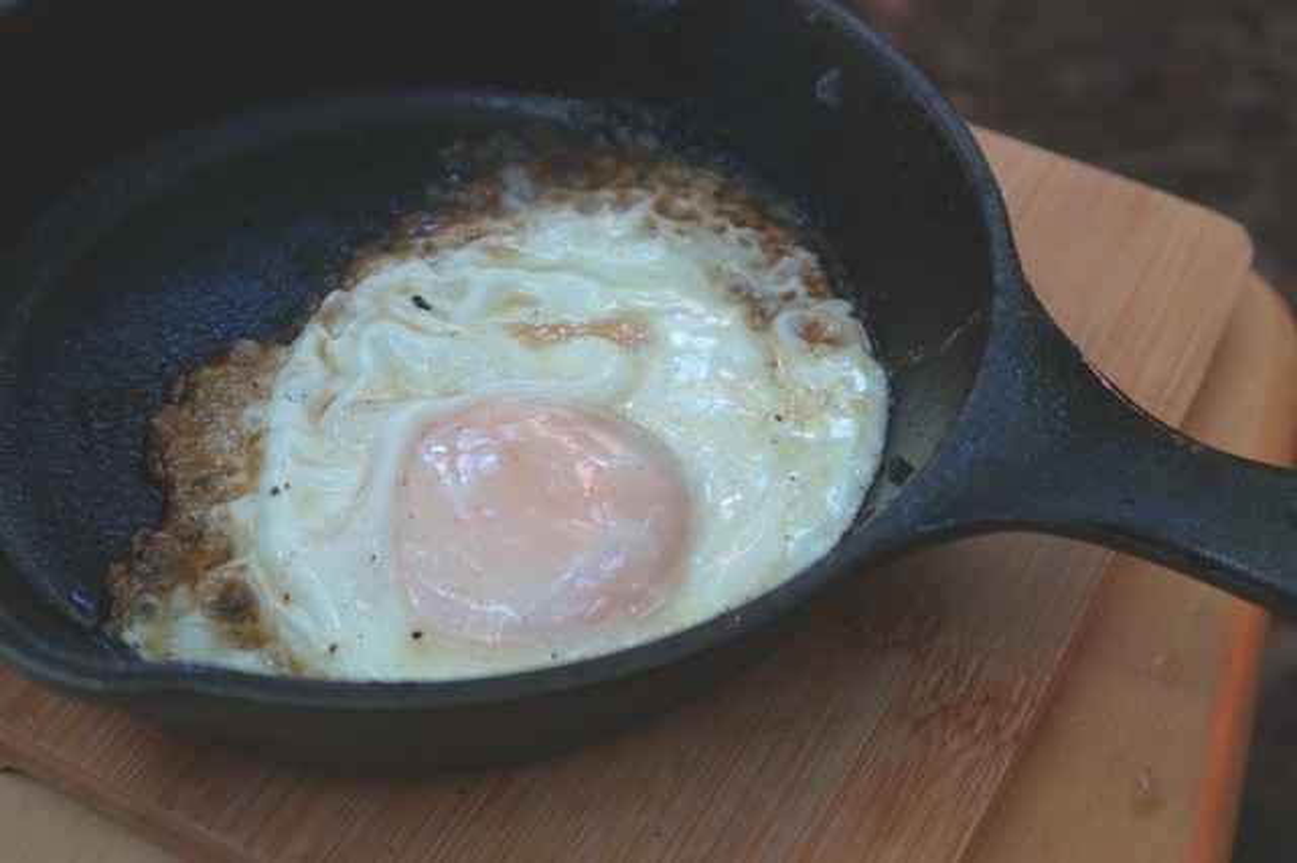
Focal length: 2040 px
A grasp on the round yolk near x=540, y=521 requires a jaw opening of about 39mm.
The distance separating the round yolk near x=540, y=521 and the fried egg near x=511, y=436 is roughly 14mm.
The object referred to as the fried egg near x=511, y=436 is roughly 110mm long.
